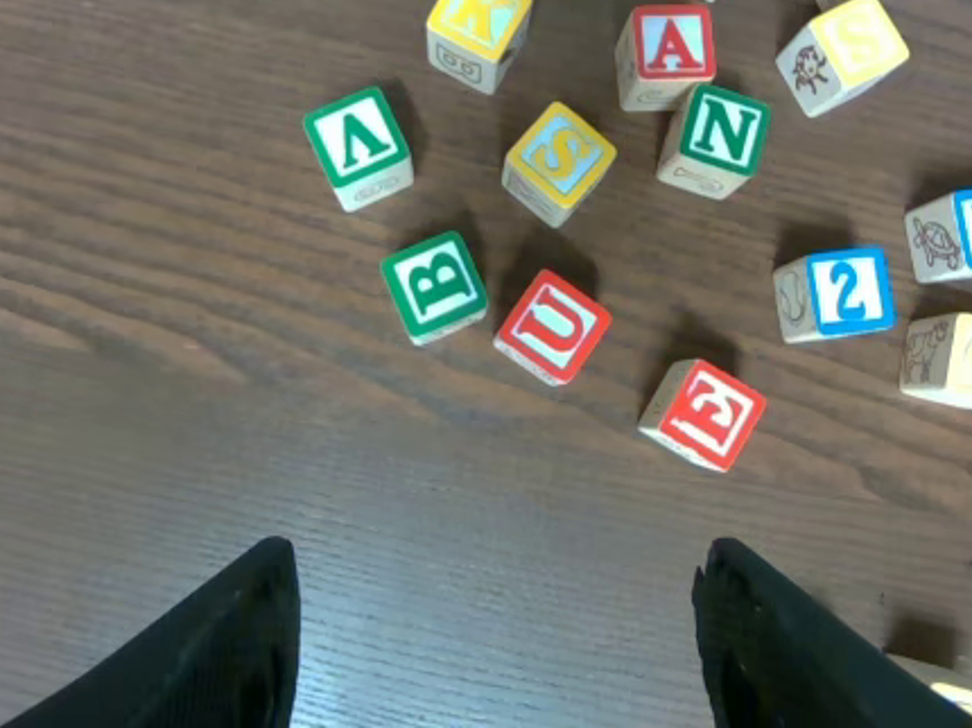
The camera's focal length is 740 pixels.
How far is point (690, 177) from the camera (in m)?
0.283
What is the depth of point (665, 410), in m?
0.259
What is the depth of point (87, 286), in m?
0.280
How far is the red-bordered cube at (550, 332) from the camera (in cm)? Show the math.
Real size ≈ 3.2 cm
Endpoints: (527, 367), (580, 291)
Size in the image = √((580 - 527)² + (367 - 291)²) = 93 px
Distance from the camera = focal length · real size / size in the image = 740 · 3.2 / 93 = 25.5 cm
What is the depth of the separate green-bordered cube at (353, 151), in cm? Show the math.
Real size ≈ 3.1 cm
Endpoints: (321, 166), (402, 131)
Size in the image = √((402 - 321)² + (166 - 131)²) = 88 px
Distance from the camera = focal length · real size / size in the image = 740 · 3.1 / 88 = 26.1 cm
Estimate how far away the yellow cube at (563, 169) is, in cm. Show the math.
Real size ≈ 3.0 cm
Endpoints: (525, 137), (588, 191)
Size in the image = √((588 - 525)² + (191 - 137)²) = 83 px
Distance from the camera = focal length · real size / size in the image = 740 · 3.0 / 83 = 26.7 cm
